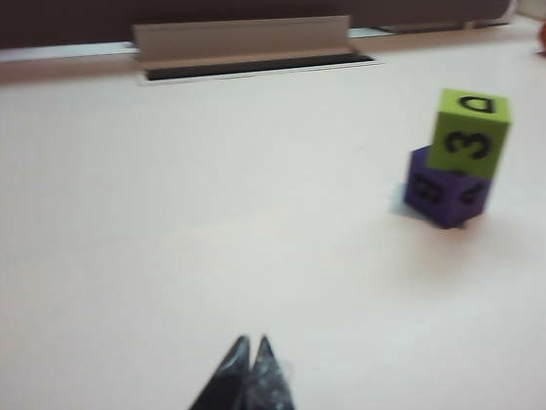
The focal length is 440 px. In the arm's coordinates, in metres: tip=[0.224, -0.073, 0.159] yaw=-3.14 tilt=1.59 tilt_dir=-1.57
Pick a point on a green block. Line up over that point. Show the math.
Green block: pixel (468, 133)
Spot straight below the gripper: below the picture
Error right in the picture ≈ 0.134 m
Error up in the picture ≈ 0.239 m
Picture right, in the arm's axes = (cos(yaw), sin(yaw)) = (cos(-3.14), sin(-3.14)) = (-1.000, -0.002)
Picture up, in the arm's axes = (-sin(yaw), cos(yaw)) = (0.002, -1.000)
Move = error right · picture right + error up · picture up = 0.134 · (-1.000, -0.002) + 0.239 · (0.002, -1.000) = (-0.134, -0.239) m
Goal = tip + move = (0.224, -0.073) + (-0.134, -0.239) = (0.090, -0.312) m
Length of the move = √((-0.134)² + (-0.239)²) = 0.274 m
Lined up to begin with (within 0.02 m)? 0.274 ≥ 0.02, so no
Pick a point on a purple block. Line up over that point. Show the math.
Purple block: pixel (445, 191)
Spot straight below the gripper: below the picture
Error right in the picture ≈ 0.127 m
Error up in the picture ≈ 0.241 m
Picture right, in the arm's axes = (cos(yaw), sin(yaw)) = (cos(-3.14), sin(-3.14)) = (-1.000, -0.002)
Picture up, in the arm's axes = (-sin(yaw), cos(yaw)) = (0.002, -1.000)
Move = error right · picture right + error up · picture up = 0.127 · (-1.000, -0.002) + 0.241 · (0.002, -1.000) = (-0.127, -0.241) m
Goal = tip + move = (0.224, -0.073) + (-0.127, -0.241) = (0.097, -0.314) m
Length of the move = √((-0.127)² + (-0.241)²) = 0.272 m
Lined up to begin with (within 0.02 m)? 0.272 ≥ 0.02, so no
